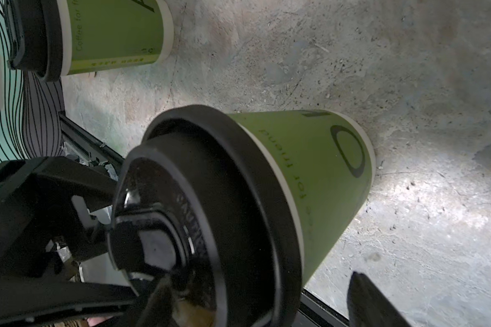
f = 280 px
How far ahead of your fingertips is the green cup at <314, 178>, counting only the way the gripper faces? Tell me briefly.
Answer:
Around 0.026m to go.
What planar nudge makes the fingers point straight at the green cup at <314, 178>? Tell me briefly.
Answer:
That's 0.023m to the right and 0.024m up.
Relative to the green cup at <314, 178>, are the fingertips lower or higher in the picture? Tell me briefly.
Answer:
The fingertips are lower in the picture.
